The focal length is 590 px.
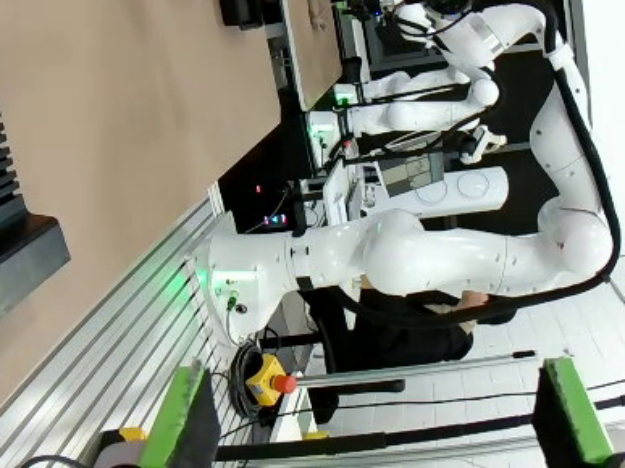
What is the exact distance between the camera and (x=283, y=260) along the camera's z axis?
41.22 inches

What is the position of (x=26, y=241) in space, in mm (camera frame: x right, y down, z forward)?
(-170, 6, 319)

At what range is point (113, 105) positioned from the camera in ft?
1.726

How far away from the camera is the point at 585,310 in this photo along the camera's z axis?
4168 millimetres

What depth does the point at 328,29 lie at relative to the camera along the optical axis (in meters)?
2.694

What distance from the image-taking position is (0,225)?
32.1cm

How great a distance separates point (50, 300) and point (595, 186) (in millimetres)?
843

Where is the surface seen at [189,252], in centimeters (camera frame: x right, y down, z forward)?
(-21.2, 3.3, 99.6)

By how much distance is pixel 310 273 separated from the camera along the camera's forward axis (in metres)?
1.051

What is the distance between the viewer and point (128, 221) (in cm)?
53.8

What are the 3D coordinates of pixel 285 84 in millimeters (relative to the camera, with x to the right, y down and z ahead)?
(-108, -549, 2113)

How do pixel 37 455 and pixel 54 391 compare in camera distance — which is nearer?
pixel 37 455

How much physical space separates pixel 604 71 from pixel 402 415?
10.461 feet

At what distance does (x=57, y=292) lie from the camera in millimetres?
415

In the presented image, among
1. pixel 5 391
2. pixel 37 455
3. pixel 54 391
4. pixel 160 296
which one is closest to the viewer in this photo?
pixel 5 391

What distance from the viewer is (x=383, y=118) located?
2093mm

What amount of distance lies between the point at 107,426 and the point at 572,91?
0.866 meters

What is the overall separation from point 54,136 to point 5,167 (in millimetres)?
101

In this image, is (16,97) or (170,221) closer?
(16,97)

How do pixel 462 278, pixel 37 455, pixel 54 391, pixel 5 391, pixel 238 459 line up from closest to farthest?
pixel 5 391 < pixel 37 455 < pixel 54 391 < pixel 238 459 < pixel 462 278

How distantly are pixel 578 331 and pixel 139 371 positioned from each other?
3880 mm

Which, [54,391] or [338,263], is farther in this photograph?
[338,263]

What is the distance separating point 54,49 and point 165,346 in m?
0.545
